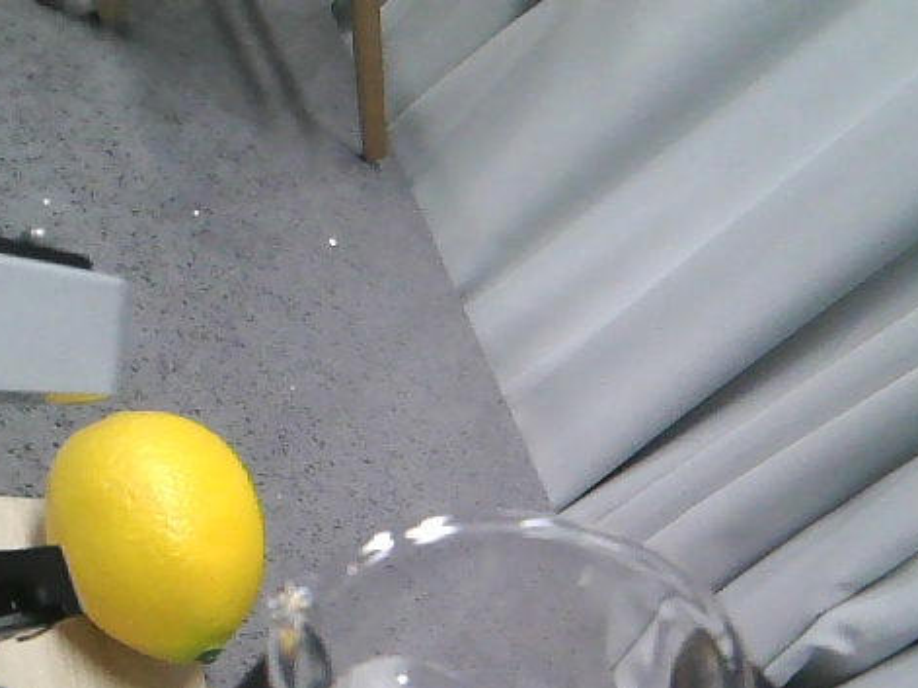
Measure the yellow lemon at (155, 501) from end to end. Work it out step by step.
True span ≈ 7.9 cm
Opposite edges: (155, 412), (155, 655)
Span in the image = 655 − 412 = 243 px
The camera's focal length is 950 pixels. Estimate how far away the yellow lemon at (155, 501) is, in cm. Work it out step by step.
Distance from the camera = focal length × true span / span in the image = 950 × 7.9 / 243 = 30.9 cm
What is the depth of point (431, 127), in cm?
77.9
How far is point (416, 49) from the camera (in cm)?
80.0
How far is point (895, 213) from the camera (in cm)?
56.5
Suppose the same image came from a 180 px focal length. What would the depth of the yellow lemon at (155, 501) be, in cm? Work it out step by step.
Distance from the camera = focal length × true span / span in the image = 180 × 7.9 / 243 = 5.9 cm
